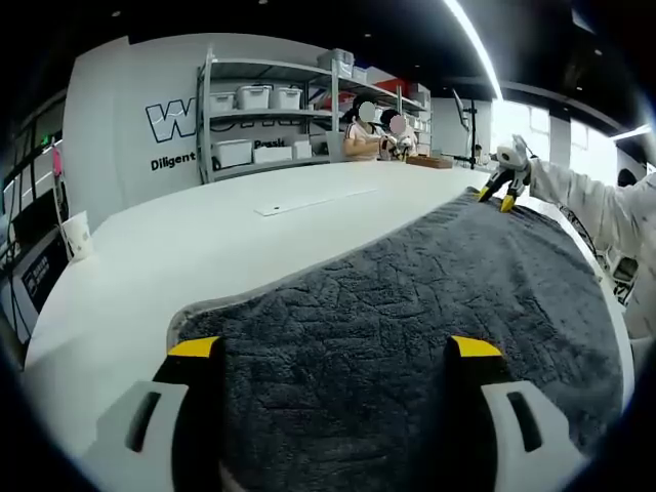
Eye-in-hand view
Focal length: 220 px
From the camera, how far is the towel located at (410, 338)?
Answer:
~0.115 m
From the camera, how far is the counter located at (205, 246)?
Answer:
~0.236 m
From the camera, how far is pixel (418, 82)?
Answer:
~3.882 m
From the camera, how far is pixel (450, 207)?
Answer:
~0.367 m
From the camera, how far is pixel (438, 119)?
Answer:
~4.655 m
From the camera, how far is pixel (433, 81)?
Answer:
~3.731 m
